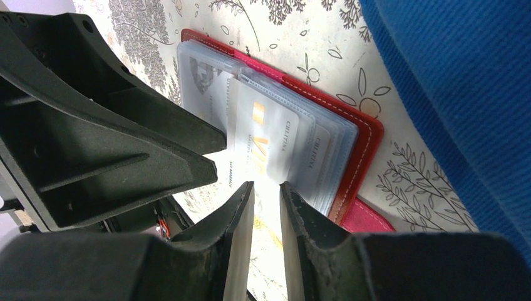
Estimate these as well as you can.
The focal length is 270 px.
Which half of the photo, left or right, would you crop off to get rid of the part of the small red folding card holder near (369, 125)?
Answer: right
If the blue cloth near (454, 44) were pushed a little toward the left edge of the frame, would it get farther from the centre?
Answer: no
